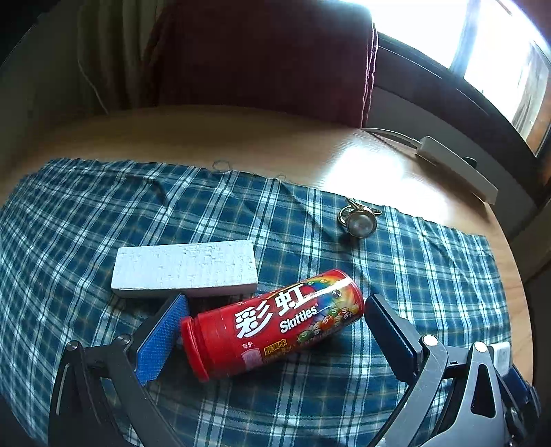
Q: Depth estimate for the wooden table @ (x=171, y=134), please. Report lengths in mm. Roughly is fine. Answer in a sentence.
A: Relative to the camera, the wooden table @ (x=171, y=134) sits at a depth of 224 millimeters.
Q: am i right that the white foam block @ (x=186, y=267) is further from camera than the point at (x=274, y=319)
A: yep
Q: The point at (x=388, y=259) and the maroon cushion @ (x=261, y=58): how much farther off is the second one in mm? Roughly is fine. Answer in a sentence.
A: The distance from the camera to the maroon cushion @ (x=261, y=58) exceeds that to the point at (x=388, y=259) by 111 millimeters.
